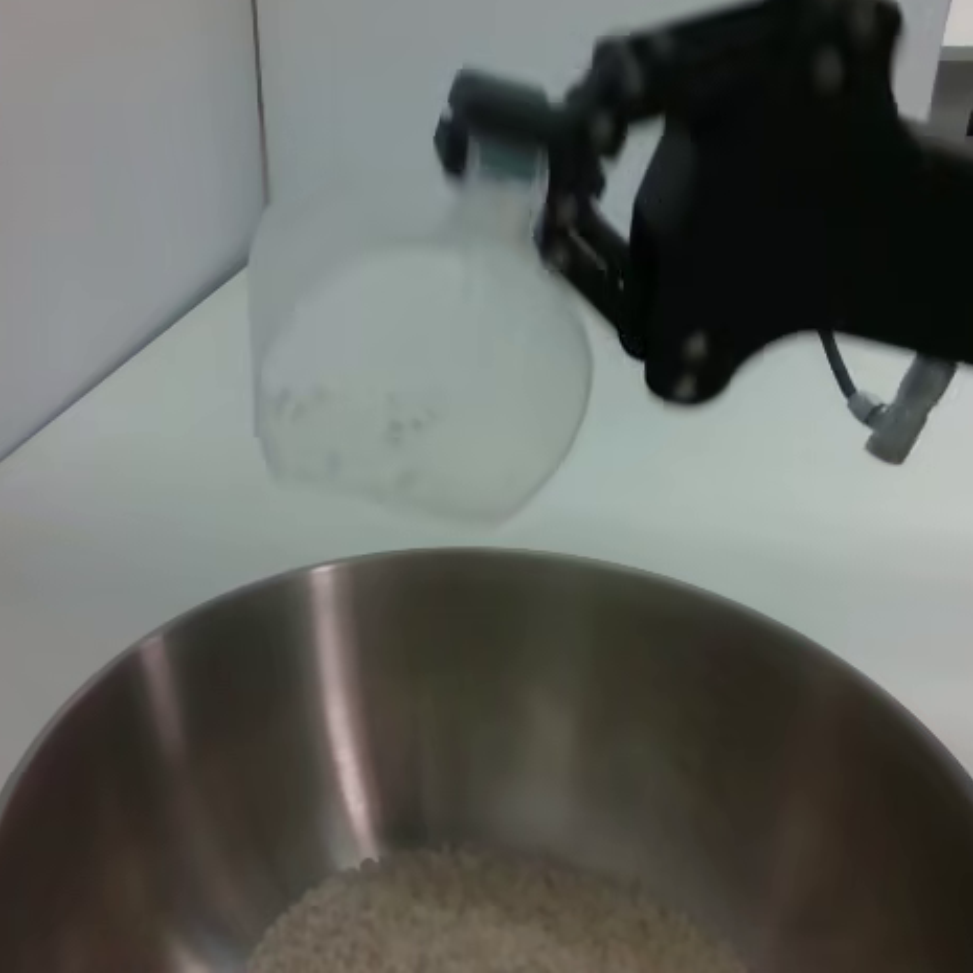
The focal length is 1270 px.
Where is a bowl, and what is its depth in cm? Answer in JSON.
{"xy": [609, 720], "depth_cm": 36.0}
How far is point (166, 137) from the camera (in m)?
0.707
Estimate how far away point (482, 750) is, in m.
0.371
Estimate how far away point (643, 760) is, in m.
0.356
